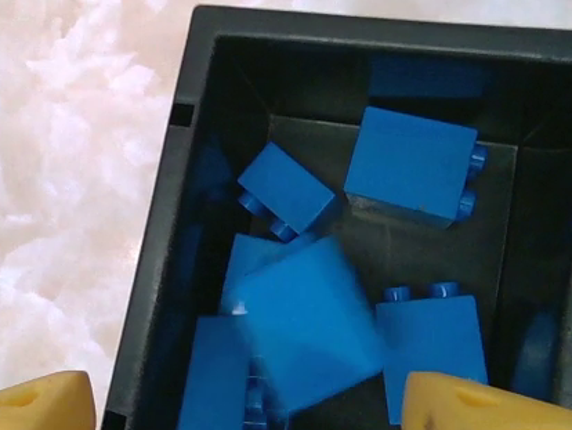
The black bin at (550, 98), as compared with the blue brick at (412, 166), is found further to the right in the image.
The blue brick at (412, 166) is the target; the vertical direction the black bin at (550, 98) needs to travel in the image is down.
